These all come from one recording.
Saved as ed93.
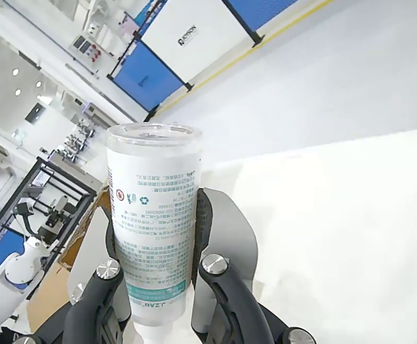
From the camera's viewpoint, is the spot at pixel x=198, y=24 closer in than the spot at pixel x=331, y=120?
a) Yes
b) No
b) No
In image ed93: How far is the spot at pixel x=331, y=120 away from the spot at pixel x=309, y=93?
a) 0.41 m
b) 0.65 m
a) 0.41 m
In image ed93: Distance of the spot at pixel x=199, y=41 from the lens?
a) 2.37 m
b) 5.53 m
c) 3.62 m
c) 3.62 m
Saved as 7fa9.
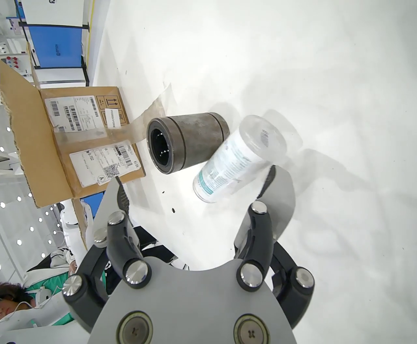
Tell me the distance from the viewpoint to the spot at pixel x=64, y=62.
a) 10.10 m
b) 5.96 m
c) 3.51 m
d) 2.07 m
c) 3.51 m
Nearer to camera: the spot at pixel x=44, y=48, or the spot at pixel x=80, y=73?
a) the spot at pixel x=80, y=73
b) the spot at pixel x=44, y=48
b) the spot at pixel x=44, y=48
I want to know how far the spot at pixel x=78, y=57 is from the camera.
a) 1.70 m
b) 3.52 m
b) 3.52 m
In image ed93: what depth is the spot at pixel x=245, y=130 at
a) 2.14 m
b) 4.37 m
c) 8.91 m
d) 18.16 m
a) 2.14 m
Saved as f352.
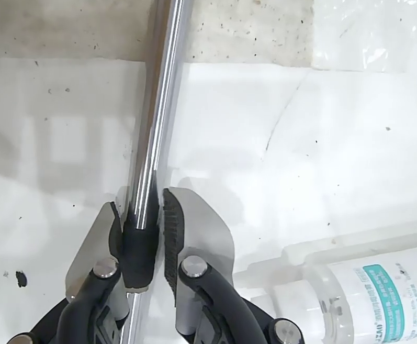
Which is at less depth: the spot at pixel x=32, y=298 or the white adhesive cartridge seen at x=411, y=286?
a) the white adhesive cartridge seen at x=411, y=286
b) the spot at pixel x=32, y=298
a) the white adhesive cartridge seen at x=411, y=286
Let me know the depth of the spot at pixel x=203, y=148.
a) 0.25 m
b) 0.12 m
b) 0.12 m
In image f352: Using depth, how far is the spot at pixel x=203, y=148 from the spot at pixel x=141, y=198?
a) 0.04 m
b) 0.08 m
a) 0.04 m
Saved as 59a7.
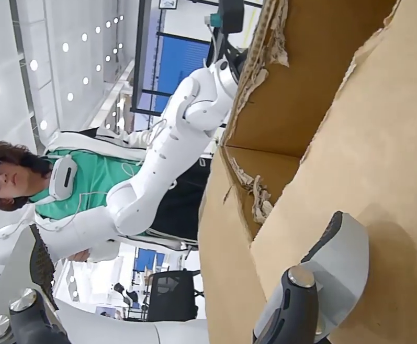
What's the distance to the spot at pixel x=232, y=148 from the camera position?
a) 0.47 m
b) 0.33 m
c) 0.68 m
b) 0.33 m
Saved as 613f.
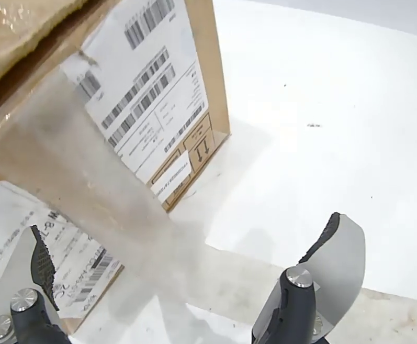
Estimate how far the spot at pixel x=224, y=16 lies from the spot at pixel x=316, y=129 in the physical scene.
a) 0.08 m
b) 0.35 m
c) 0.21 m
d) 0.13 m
c) 0.21 m
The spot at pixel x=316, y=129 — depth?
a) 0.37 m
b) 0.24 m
b) 0.24 m
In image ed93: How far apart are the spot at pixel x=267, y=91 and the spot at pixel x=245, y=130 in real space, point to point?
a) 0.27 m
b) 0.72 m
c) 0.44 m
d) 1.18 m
c) 0.44 m
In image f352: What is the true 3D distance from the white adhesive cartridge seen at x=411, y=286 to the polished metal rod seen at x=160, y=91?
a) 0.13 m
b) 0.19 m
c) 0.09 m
a) 0.13 m
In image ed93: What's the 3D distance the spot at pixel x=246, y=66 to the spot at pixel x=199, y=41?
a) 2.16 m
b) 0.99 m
b) 0.99 m
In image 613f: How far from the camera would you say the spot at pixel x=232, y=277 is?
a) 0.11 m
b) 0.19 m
b) 0.19 m
